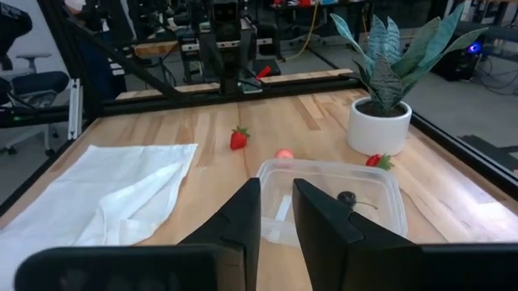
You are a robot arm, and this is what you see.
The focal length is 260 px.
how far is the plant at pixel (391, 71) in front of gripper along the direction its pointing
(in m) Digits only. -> 0.297
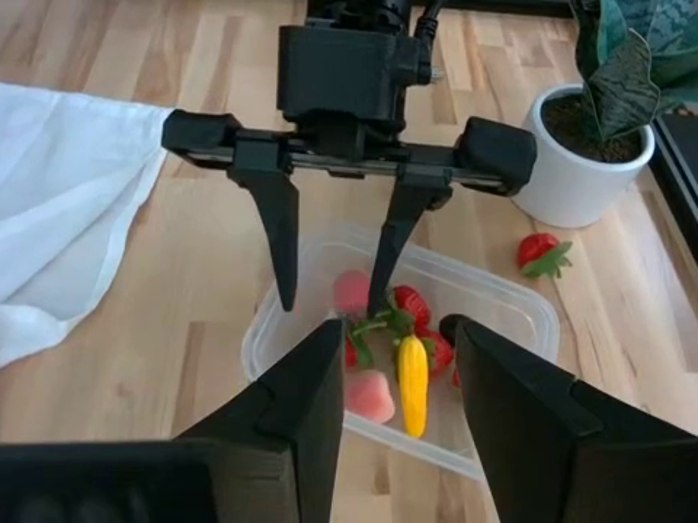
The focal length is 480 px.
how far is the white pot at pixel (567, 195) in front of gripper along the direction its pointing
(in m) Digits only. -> 0.274
